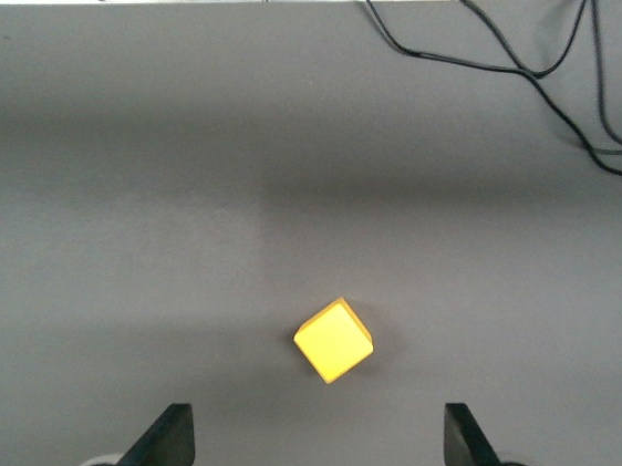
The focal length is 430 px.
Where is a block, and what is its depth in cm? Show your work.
Position in the image: (334, 340)
Edges: (314, 314), (353, 366)
Span in pixels = √((353 − 314)² + (366 − 314)²) = 65 px
True span ≈ 5.6 cm
Depth = focal length × true span ÷ span in pixels = 430 × 5.6 ÷ 65 = 37.0 cm
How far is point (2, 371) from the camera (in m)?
0.427
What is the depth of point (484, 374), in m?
0.414
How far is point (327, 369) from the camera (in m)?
0.367
